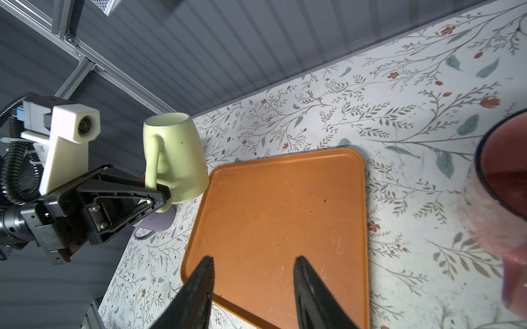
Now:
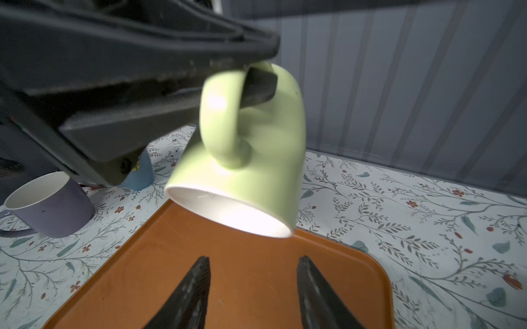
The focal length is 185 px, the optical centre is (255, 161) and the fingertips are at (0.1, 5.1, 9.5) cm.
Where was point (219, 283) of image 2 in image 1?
[252, 214]
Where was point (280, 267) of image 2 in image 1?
[286, 187]
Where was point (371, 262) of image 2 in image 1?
[348, 151]
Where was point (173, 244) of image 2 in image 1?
[221, 204]
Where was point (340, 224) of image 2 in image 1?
[327, 133]
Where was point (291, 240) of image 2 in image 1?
[291, 164]
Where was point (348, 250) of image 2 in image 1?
[330, 152]
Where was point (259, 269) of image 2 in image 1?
[273, 194]
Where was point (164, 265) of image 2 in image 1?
[221, 218]
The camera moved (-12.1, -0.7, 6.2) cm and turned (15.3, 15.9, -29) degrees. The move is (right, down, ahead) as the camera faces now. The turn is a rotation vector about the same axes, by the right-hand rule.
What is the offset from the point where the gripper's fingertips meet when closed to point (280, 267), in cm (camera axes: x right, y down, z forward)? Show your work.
Same point in image 1: (286, 187)
Lens distortion: small
Without the rotation = (286, 187) rotated by (-15.3, -15.9, 29) degrees = (205, 239)
Shift in x = 205 − 280 = -75 px
Pixels from centre = 205 − 255 = -50 px
Depth = (focal length × move right − pixels from centre × move ahead) ÷ shift = (185 × (-12.1) − (-50) × 6.2) ÷ (-75) = (-2238.5 − (-310)) ÷ (-75) = -1928.5 ÷ (-75) = 25.7 cm
Right of the camera ≈ 3.4 cm
Down from the camera ≈ 13.7 cm
Offset = (right, down, depth) − fingertips = (3.4, 13.7, 25.7) − (0.1, 5.1, 9.5) = (3.3, 8.6, 16.2) cm
Between the fingers? no
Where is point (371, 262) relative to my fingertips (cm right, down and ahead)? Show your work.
Same point in image 1: (348, 151)
Lens distortion: small
Without the rotation = (348, 151) rotated by (-15.3, -15.9, 29) degrees = (276, 230)
Shift in x = 276 − 371 = -95 px
Pixels from centre = 276 − 255 = 21 px
Depth = (focal length × move right − pixels from centre × move ahead) ÷ shift = (185 × (-12.1) − 21 × 6.2) ÷ (-95) = (-2238.5 − 130.2) ÷ (-95) = -2368.7 ÷ (-95) = 24.9 cm
Right of the camera ≈ 15.7 cm
Down from the camera ≈ 12.7 cm
Offset = (right, down, depth) − fingertips = (15.7, 12.7, 24.9) − (0.1, 5.1, 9.5) = (15.6, 7.6, 15.4) cm
Between the fingers? no
